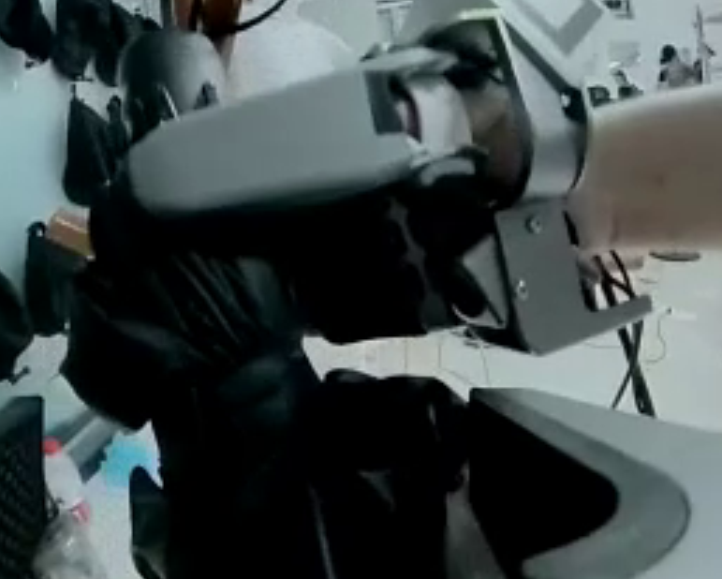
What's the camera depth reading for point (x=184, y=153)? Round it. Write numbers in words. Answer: ten centimetres
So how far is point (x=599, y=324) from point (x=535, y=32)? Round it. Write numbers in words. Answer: ten centimetres
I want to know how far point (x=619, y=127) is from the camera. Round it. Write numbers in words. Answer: fourteen centimetres
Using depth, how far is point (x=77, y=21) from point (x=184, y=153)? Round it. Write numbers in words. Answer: one hundred two centimetres
